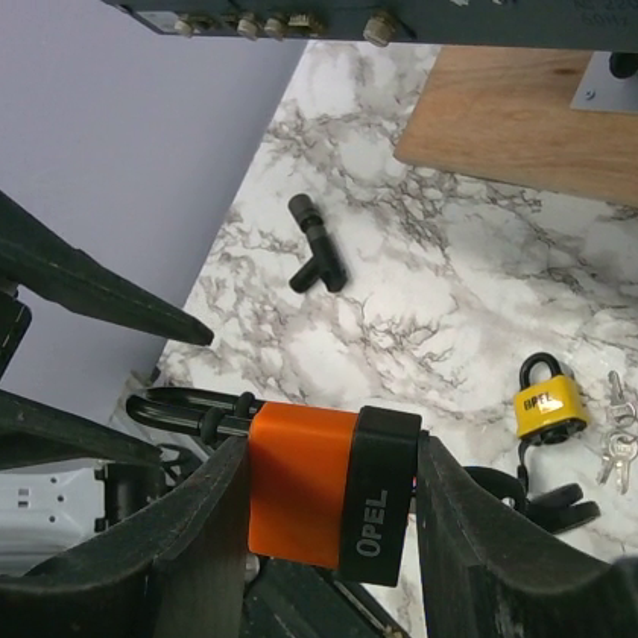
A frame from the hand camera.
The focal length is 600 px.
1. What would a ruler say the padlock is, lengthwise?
0.065 m
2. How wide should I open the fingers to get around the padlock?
0.045 m
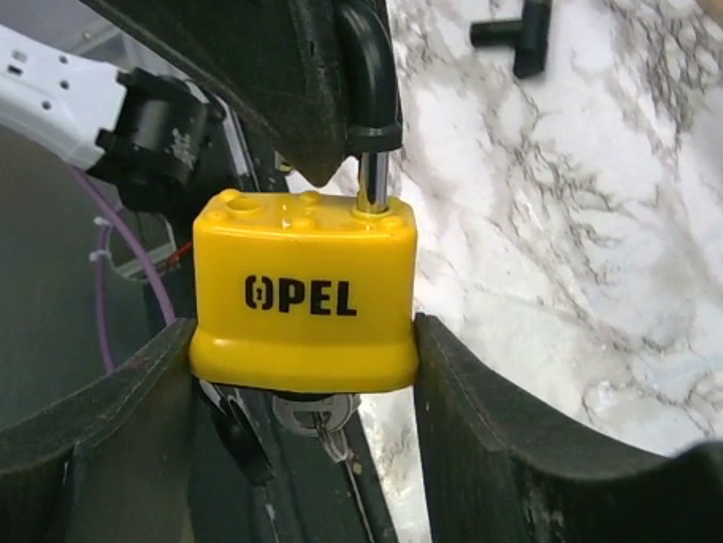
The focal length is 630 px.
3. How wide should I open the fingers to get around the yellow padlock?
0.044 m
